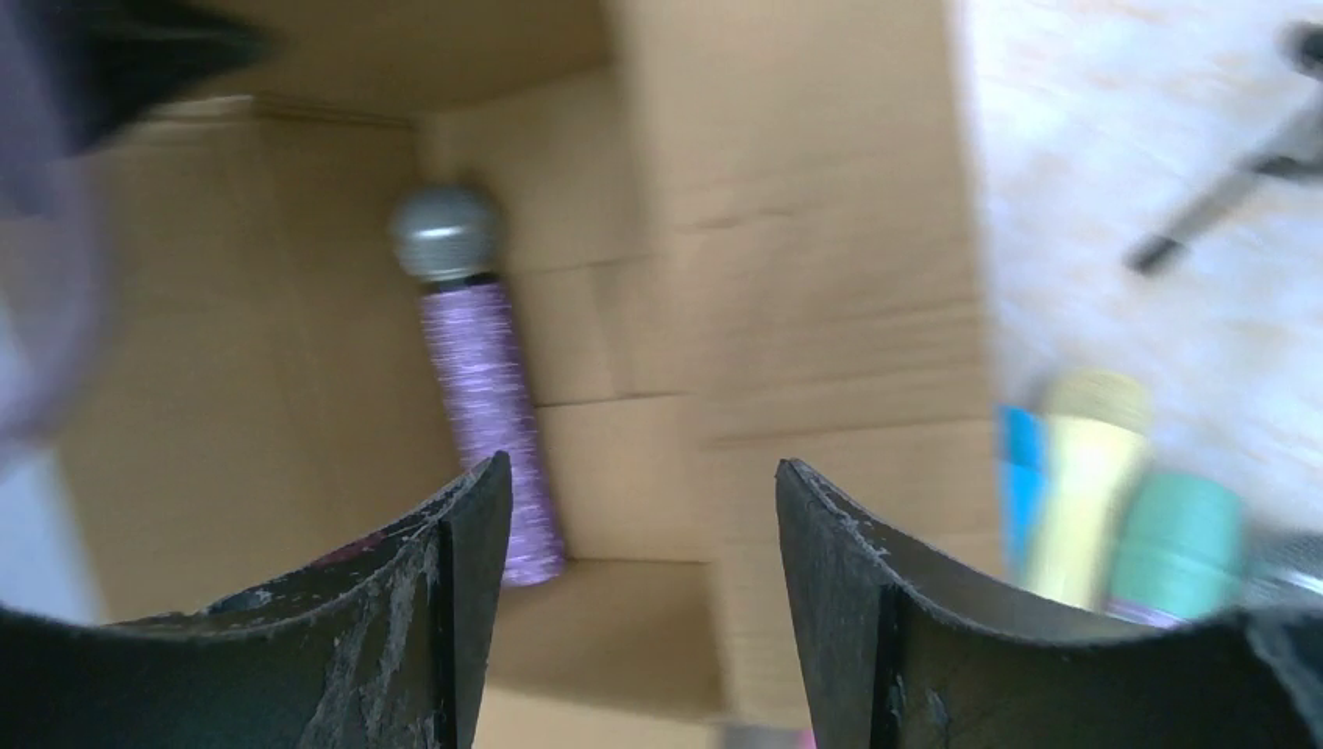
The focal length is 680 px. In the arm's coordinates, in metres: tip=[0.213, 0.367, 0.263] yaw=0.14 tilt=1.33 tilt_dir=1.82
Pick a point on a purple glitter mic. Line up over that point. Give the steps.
Purple glitter mic: at (448, 230)
Going straight down, the gripper lands at: (839, 606)
Offset right in the picture ≈ -0.161 m
Offset up in the picture ≈ 0.182 m
Picture right, in the arm's axes = (cos(yaw), sin(yaw)) = (cos(0.14), sin(0.14)) = (0.990, 0.140)
Picture up, in the arm's axes = (-sin(yaw), cos(yaw)) = (-0.140, 0.990)
Move = offset right × picture right + offset up × picture up = -0.161 × (0.990, 0.140) + 0.182 × (-0.140, 0.990) = (-0.185, 0.158) m
Target = tip + move = (0.213, 0.367) + (-0.185, 0.158) = (0.028, 0.525) m
Distance to move = √((-0.185)² + 0.158²) = 0.243 m
Lined up before the move (within 0.02 m)? 0.243 ≥ 0.02, so no
